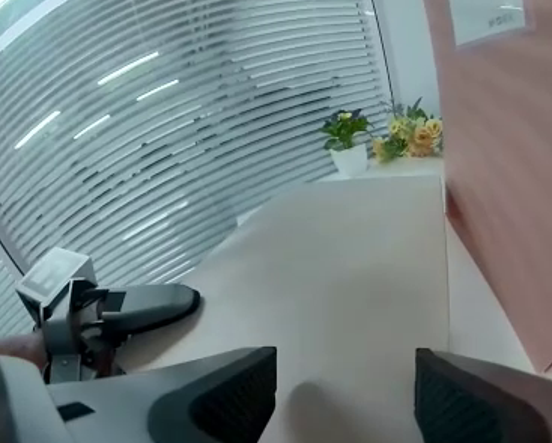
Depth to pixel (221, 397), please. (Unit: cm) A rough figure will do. About 6 cm.
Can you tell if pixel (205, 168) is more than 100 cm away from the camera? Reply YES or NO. NO.
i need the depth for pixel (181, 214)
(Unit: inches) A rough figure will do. About 22 in.
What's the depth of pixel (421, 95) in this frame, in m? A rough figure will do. About 0.54 m.
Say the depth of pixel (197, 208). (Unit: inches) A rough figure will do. About 22 in.
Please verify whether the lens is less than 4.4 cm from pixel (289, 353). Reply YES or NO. NO.
